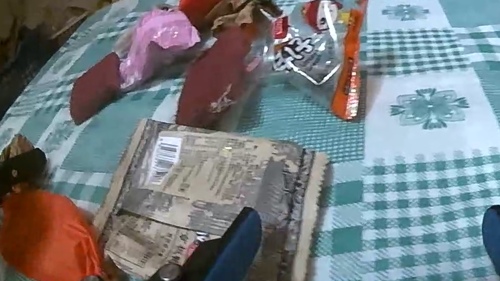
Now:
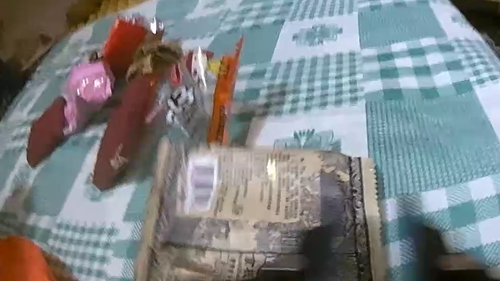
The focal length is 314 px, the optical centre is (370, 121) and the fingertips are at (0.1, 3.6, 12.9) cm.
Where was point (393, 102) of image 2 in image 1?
[497, 71]
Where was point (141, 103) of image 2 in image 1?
[238, 53]
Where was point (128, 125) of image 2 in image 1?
[230, 71]
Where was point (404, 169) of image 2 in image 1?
out of view
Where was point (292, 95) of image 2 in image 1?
[401, 59]
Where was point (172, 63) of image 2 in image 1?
[271, 18]
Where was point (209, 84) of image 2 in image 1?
[339, 32]
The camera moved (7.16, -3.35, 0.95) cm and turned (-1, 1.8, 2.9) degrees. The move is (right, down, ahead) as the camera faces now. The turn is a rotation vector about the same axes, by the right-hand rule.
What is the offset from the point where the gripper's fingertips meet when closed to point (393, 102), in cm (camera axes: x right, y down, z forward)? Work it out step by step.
In image 1: (497, 71)
Lens distortion: too large to triangulate
Depth by eye ≈ 21.5 cm
Right of the camera = (x - centre x) · depth / focal length = (393 - 370) · 21.5 / 314 = 1.6 cm
Down from the camera = (y - centre y) · depth / focal length = (102 - 121) · 21.5 / 314 = -1.3 cm
Offset = (right, down, depth) - fingertips = (1.6, -1.3, 21.5) - (0.1, 3.6, 12.9) = (1.5, -4.9, 8.6) cm
Is that point where the fingertips would close? no
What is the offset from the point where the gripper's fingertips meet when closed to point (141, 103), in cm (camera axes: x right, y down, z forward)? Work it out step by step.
In image 1: (238, 53)
Lens distortion: too large to triangulate
Depth by eye ≈ 18.4 cm
Right of the camera ≈ -16.8 cm
Down from the camera ≈ -1.3 cm
Offset = (right, down, depth) - fingertips = (-16.8, -1.3, 18.4) - (0.1, 3.6, 12.9) = (-16.9, -4.9, 5.5) cm
Is that point where the fingertips would close? no
